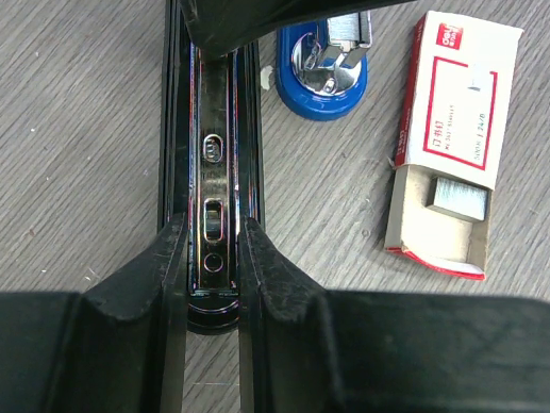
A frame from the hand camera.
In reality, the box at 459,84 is 39 millimetres wide.
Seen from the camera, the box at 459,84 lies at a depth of 165 millimetres.
